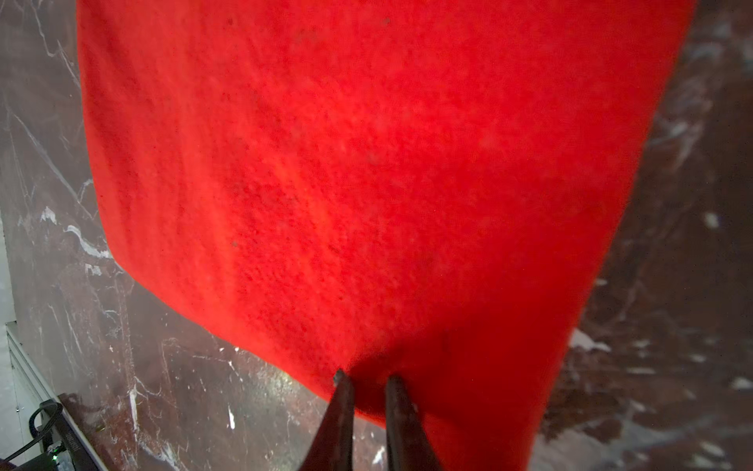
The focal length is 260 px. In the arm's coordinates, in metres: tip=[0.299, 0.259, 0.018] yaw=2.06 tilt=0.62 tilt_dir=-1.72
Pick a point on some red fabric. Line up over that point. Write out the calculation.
Red fabric: pixel (364, 170)
Going straight down, the gripper lands at: (368, 384)
Error right in the image: about 0.000 m
Error up in the image: about 0.071 m
Image right, in the arm's axes = (cos(yaw), sin(yaw)) = (cos(2.06), sin(2.06)) = (-0.470, 0.883)
Image up, in the arm's axes = (-sin(yaw), cos(yaw)) = (-0.883, -0.470)
Move = error right * image right + error up * image up = 0.000 * (-0.470, 0.883) + 0.071 * (-0.883, -0.470) = (-0.063, -0.033) m
Goal = tip + move = (0.299, 0.259) + (-0.063, -0.033) = (0.236, 0.226) m
Distance to move = sqrt((-0.063)^2 + (-0.033)^2) = 0.071 m
Lined up already (within 0.02 m)? 0.071 >= 0.02, so no
